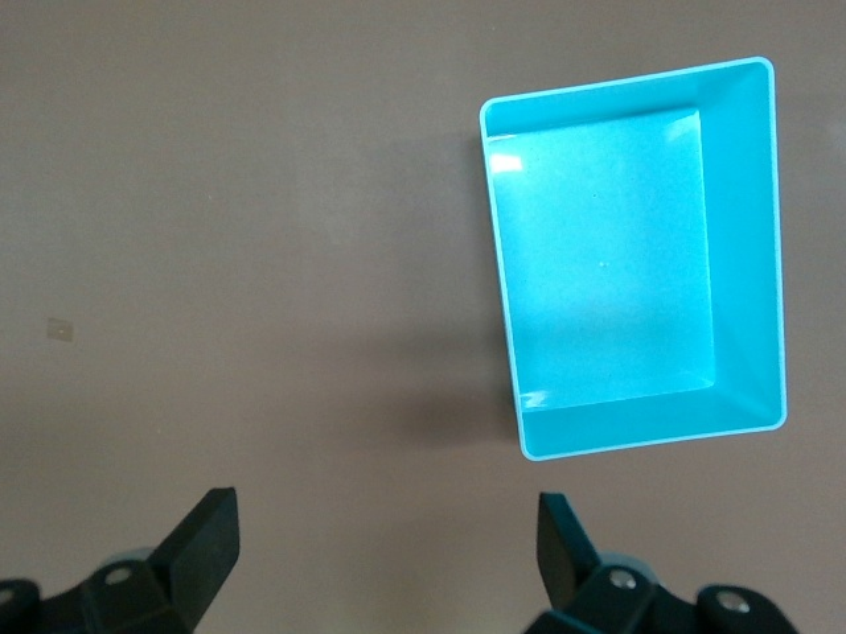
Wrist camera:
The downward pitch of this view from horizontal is 81 deg.
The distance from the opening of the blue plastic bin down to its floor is 0.096 m.
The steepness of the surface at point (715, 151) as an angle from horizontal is 86 deg.
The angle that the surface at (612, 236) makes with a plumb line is 90 deg.
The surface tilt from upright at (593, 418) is 3 deg.
